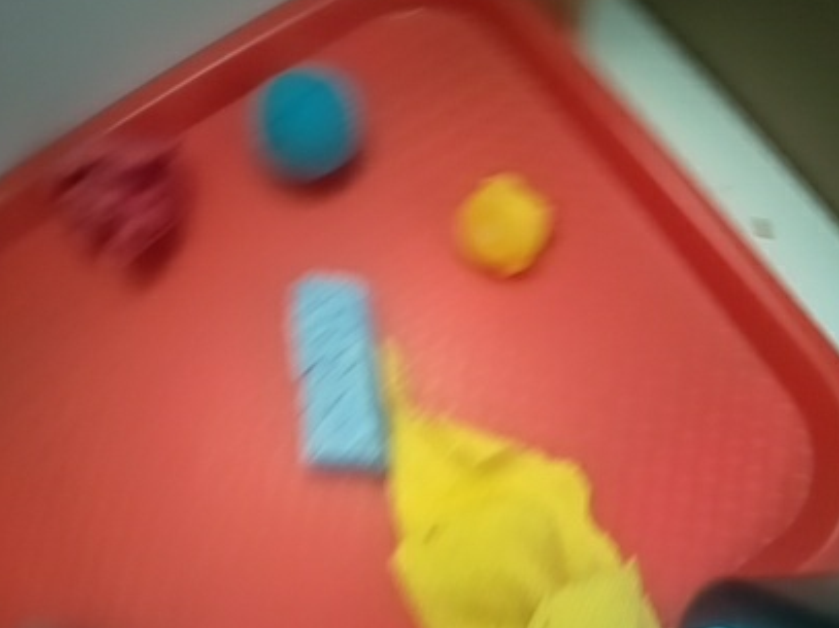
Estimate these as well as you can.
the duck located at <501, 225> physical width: 3cm
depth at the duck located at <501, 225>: 25cm
